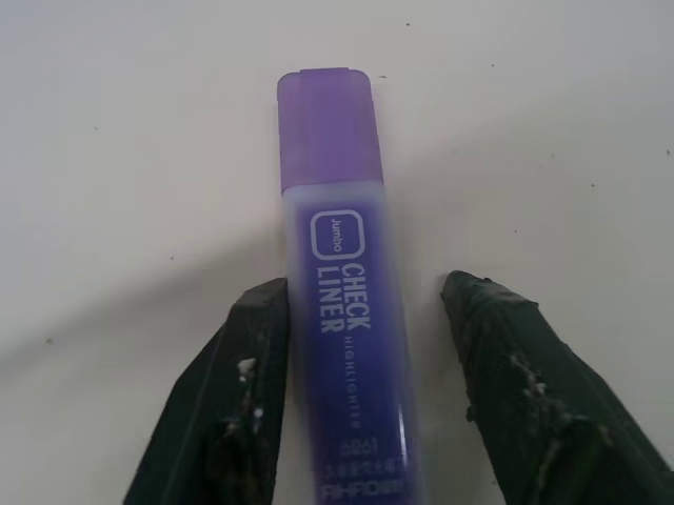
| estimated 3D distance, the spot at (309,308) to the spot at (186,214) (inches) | 1.9 |
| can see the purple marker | Yes |
